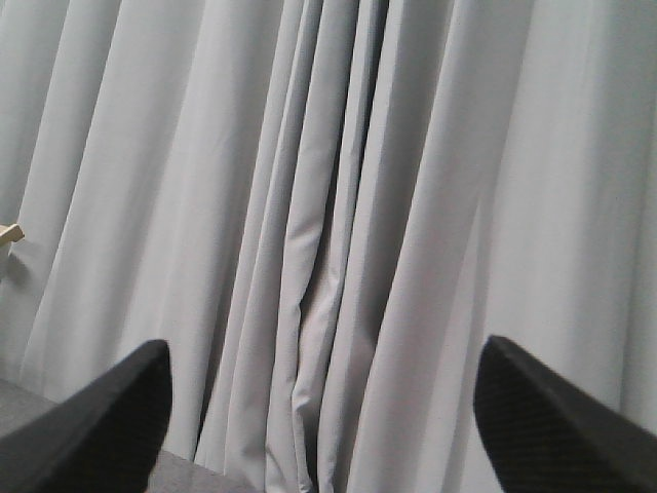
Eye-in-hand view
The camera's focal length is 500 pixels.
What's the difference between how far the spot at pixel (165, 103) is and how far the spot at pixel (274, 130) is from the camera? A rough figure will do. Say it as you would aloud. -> fifteen centimetres
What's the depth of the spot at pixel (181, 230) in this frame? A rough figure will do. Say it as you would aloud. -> seventy-five centimetres
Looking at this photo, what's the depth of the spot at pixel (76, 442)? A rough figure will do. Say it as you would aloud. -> seven centimetres
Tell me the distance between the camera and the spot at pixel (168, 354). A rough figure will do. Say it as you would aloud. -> ten centimetres
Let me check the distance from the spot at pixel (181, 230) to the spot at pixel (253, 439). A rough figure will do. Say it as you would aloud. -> thirty-one centimetres
